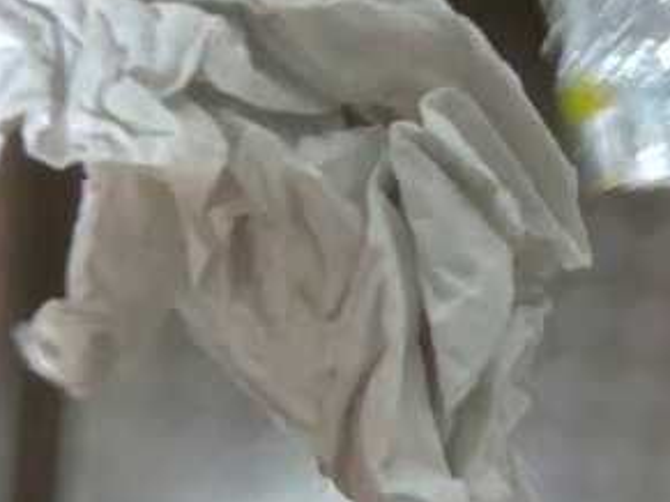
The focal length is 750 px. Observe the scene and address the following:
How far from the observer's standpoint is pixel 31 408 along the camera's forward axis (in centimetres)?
18.5

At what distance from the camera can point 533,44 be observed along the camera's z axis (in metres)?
0.166

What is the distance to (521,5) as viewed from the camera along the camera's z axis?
6.49 inches

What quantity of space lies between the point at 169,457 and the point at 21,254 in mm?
58

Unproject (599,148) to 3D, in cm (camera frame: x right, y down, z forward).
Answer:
(6.0, -2.3, 16.4)

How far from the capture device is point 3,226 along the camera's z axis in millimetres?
177

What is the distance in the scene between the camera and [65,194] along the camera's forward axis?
17.5 cm

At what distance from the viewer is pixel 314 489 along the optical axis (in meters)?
0.187

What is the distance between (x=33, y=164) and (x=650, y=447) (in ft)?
0.533

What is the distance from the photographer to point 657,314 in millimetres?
177

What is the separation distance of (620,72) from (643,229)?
3.9cm

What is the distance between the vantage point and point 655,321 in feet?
0.581

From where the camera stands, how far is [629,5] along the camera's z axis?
155 mm

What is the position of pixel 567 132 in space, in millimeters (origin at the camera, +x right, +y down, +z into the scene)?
(54, -27, 168)

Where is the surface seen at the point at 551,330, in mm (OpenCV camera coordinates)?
(53, 19, 178)
